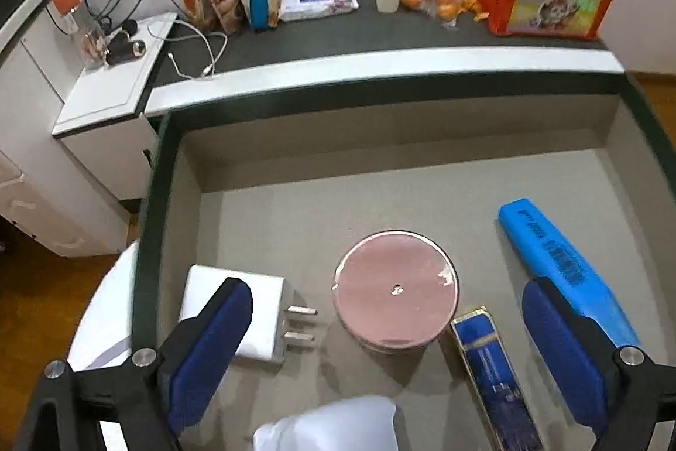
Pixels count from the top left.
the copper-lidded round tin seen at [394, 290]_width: 4.4 centimetres
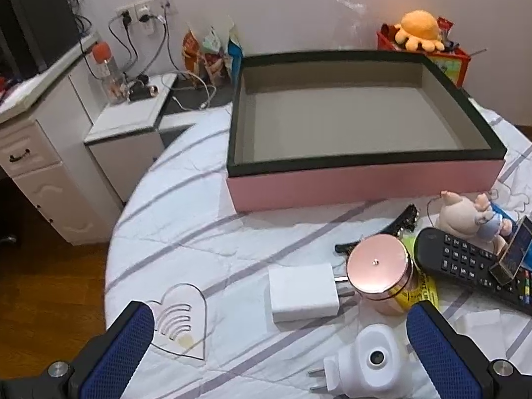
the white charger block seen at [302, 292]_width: 4.9 centimetres
